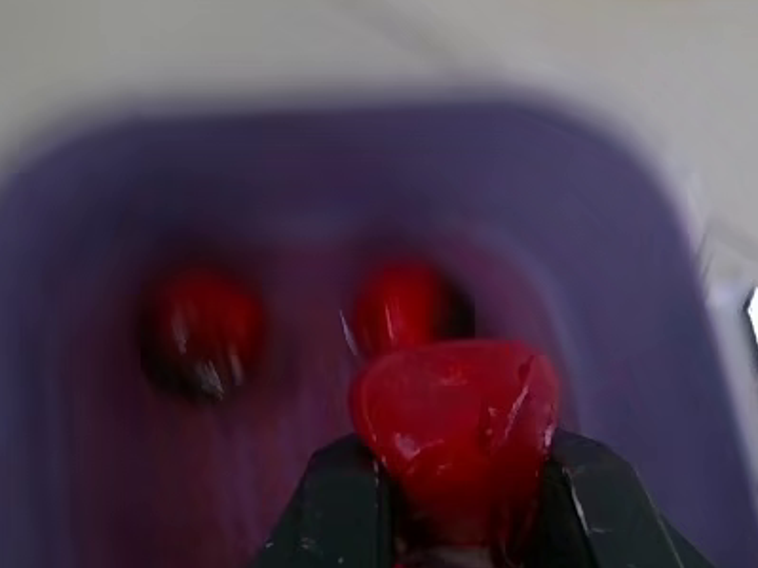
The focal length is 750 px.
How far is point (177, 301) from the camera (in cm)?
17.8
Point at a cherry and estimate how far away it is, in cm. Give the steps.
Position in the image: (454, 411)
Edges: (454, 340), (454, 548)
Apparent size = 548 - 340 = 208 px
Real size ≈ 2.4 cm
Depth = focal length · real size / apparent size = 750 · 2.4 / 208 = 8.7 cm
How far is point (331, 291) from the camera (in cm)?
20.1
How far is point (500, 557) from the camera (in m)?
0.083
